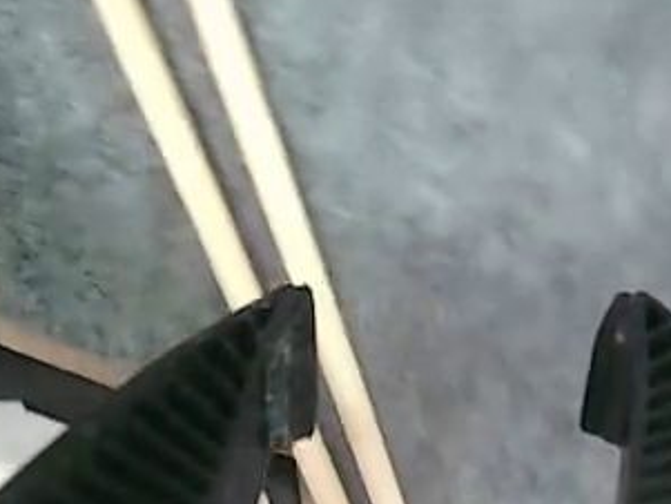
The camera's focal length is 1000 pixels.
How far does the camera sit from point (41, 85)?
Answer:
5.8 in
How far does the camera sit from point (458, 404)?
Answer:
6.9 in
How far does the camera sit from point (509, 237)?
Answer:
6.2 in
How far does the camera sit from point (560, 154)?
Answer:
5.8 in
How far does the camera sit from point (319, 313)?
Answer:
6.5 in
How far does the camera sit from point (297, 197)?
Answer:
6.0 in
